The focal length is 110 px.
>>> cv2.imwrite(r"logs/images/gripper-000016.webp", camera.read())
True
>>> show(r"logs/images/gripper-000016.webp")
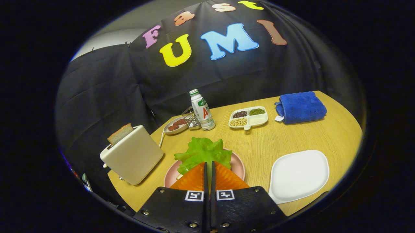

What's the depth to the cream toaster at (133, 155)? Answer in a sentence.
The estimated depth of the cream toaster at (133, 155) from the camera is 26.4 centimeters.
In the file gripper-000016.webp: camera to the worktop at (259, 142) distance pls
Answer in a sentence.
The distance between the lens and the worktop at (259, 142) is 30.0 centimeters.
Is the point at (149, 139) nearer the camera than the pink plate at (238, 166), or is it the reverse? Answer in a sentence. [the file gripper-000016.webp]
Between the point at (149, 139) and the pink plate at (238, 166), the one more in the foreground is the pink plate at (238, 166).
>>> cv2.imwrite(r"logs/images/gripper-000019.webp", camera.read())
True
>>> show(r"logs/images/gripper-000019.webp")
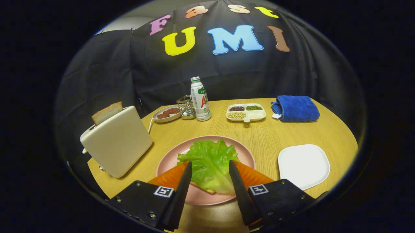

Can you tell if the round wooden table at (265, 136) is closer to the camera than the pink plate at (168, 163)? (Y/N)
N.
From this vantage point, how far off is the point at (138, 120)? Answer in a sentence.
Looking through the camera, the point at (138, 120) is about 28.1 centimeters away.
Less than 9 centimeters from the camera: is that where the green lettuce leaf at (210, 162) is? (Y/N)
N.
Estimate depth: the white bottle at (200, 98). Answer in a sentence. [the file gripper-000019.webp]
Along the camera's viewing axis, the white bottle at (200, 98) is 41.3 centimeters out.
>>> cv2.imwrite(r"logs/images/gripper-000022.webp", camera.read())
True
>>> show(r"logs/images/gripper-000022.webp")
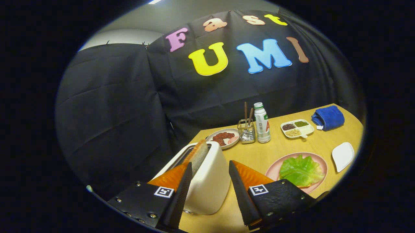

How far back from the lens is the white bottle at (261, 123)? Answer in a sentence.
The distance from the camera to the white bottle at (261, 123) is 40.8 centimeters.
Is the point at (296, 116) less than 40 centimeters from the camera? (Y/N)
N.
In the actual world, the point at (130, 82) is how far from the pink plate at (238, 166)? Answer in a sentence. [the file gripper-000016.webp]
The estimated distance from the pink plate at (238, 166) to the point at (130, 82) is 122.7 centimeters.
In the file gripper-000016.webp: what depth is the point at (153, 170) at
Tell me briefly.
The point at (153, 170) sits 32.4 centimeters from the camera.
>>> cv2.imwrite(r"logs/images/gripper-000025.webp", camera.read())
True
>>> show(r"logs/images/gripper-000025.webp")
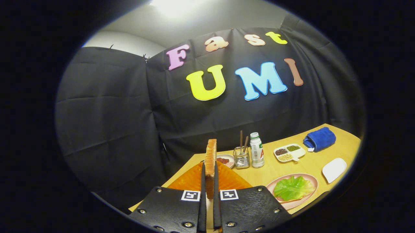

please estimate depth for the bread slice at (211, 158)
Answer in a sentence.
Looking through the camera, the bread slice at (211, 158) is about 14.8 centimeters away.
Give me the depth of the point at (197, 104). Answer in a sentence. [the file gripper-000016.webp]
From the lens, the point at (197, 104) is about 42.8 centimeters away.
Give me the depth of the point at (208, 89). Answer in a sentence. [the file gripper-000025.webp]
Relative to the camera, the point at (208, 89) sits at a depth of 81.6 centimeters.
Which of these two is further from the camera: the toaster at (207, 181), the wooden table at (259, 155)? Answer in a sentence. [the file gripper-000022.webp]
Between the toaster at (207, 181) and the wooden table at (259, 155), the more distant from the lens is the wooden table.
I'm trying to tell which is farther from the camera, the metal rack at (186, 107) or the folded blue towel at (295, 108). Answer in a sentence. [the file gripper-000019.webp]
From the camera's viewpoint, the farther of the metal rack at (186, 107) and the folded blue towel at (295, 108) is the metal rack.
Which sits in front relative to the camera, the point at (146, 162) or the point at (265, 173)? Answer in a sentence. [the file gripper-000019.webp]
In the depth comparison of the point at (146, 162) and the point at (265, 173), the closer one is the point at (265, 173).
